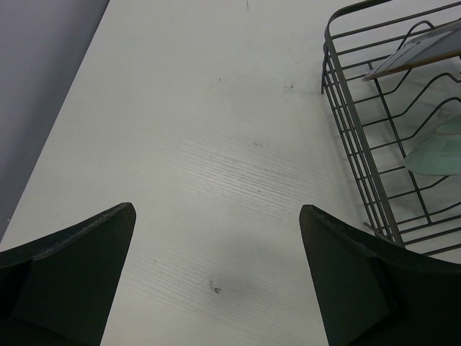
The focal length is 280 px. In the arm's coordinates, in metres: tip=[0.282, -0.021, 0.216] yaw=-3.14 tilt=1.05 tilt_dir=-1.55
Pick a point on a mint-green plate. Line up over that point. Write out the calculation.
Mint-green plate: pixel (436, 156)
Going straight down, the gripper lands at: (227, 219)
Gap right in the picture: about 0.214 m
Gap up in the picture: about 0.063 m
Picture right, in the arm's axes = (cos(yaw), sin(yaw)) = (cos(-3.14), sin(-3.14)) = (-1.000, -0.002)
Picture up, in the arm's axes = (-sin(yaw), cos(yaw)) = (0.002, -1.000)
Move = gap right * picture right + gap up * picture up = 0.214 * (-1.000, -0.002) + 0.063 * (0.002, -1.000) = (-0.214, -0.063) m
Goal = tip + move = (0.282, -0.021) + (-0.214, -0.063) = (0.068, -0.084) m
Distance to move = sqrt((-0.214)^2 + (-0.063)^2) = 0.223 m
Already lined up (within 0.02 m)? 0.223 >= 0.02, so no
